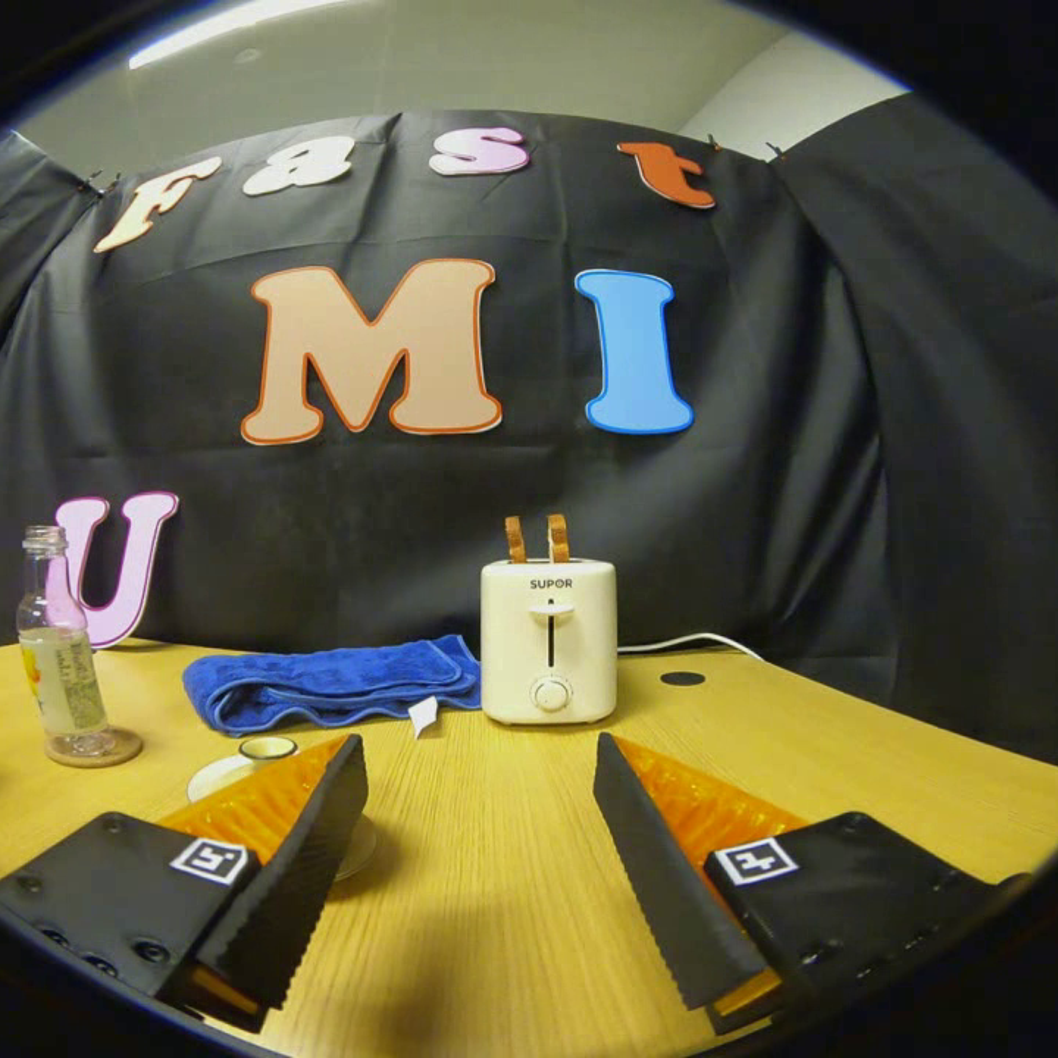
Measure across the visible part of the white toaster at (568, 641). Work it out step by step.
Physical size ≈ 14.0 cm
Opposite edges: (481, 641), (616, 641)
Size in pixels = 616 - 481 = 135 px
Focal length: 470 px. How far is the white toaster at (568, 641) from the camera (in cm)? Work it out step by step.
Distance = focal length · physical size / size in pixels = 470 · 14.0 / 135 = 48.7 cm
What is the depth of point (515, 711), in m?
0.468
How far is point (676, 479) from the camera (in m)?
0.739
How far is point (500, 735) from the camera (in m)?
0.449
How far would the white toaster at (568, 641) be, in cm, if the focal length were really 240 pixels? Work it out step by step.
Distance = focal length · physical size / size in pixels = 240 · 14.0 / 135 = 24.9 cm
